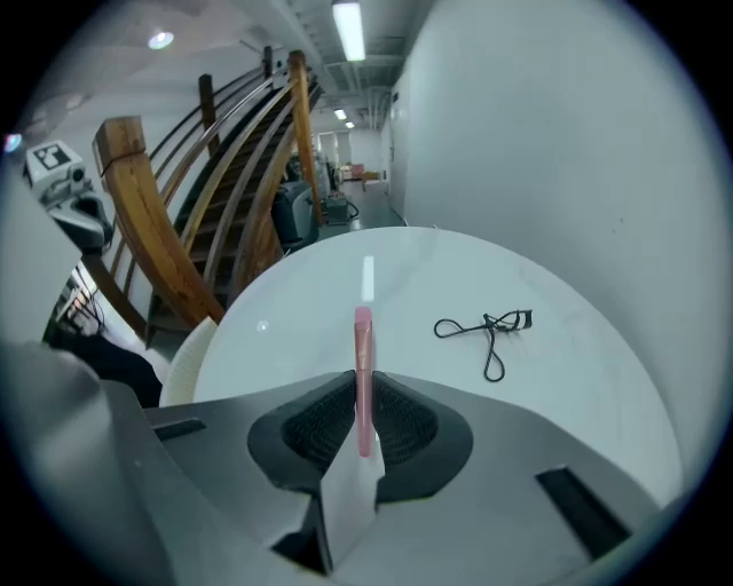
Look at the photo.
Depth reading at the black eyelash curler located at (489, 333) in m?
Approximately 0.168 m.
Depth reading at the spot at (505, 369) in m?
Approximately 0.136 m.
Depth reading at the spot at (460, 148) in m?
Approximately 0.676 m.
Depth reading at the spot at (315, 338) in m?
Approximately 0.184 m.
